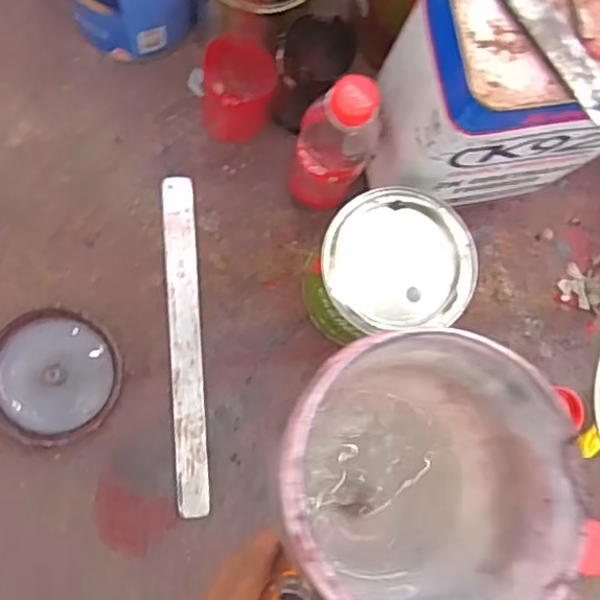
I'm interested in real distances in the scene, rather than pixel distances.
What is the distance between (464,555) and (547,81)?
0.839 feet

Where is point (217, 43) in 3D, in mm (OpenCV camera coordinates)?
(-65, -203, 532)

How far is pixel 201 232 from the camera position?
587 millimetres

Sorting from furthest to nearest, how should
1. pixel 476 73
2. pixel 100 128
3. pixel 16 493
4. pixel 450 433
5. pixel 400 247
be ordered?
pixel 100 128, pixel 16 493, pixel 400 247, pixel 476 73, pixel 450 433

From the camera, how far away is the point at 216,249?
1.929ft

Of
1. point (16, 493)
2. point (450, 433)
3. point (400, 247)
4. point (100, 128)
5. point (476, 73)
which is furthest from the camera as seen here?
point (100, 128)

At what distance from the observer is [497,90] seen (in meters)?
0.373

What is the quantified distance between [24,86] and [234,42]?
0.192 metres

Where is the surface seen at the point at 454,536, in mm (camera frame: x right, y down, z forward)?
(67, 103, 296)

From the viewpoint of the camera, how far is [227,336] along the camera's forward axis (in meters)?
0.580

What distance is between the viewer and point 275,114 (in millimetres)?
599

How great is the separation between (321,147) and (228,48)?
0.390ft

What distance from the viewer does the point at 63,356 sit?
53.9cm

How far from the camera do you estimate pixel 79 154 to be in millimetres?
582

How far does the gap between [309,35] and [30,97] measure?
0.246 meters

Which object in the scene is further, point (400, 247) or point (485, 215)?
point (485, 215)

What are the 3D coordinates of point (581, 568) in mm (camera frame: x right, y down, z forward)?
(87, 83, 211)

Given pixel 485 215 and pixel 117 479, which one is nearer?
pixel 117 479

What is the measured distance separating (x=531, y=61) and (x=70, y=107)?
39.0cm

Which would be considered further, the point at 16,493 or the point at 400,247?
the point at 16,493

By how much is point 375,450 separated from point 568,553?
103 millimetres

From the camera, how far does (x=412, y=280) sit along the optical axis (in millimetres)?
485

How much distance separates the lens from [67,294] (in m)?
0.565
